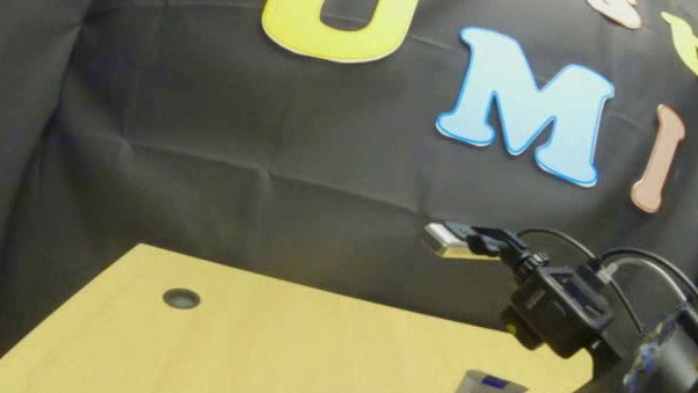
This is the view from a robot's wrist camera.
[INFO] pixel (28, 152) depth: 643 millimetres
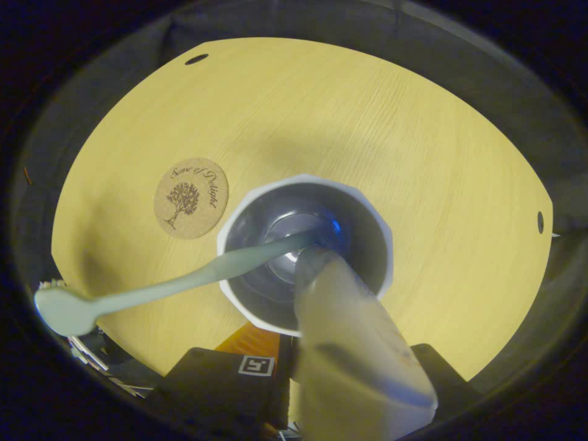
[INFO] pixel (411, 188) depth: 179 millimetres
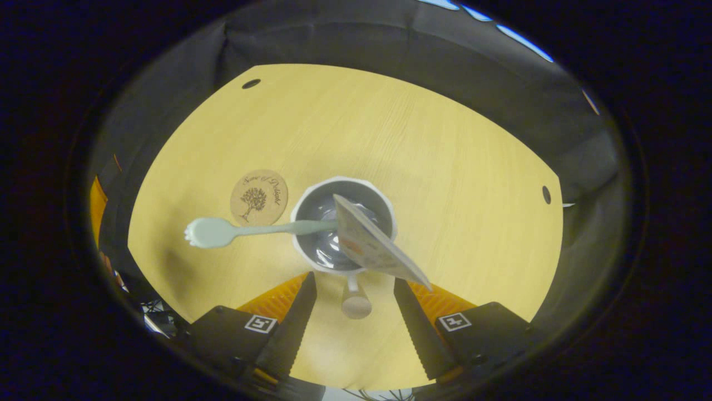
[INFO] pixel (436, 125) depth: 288 millimetres
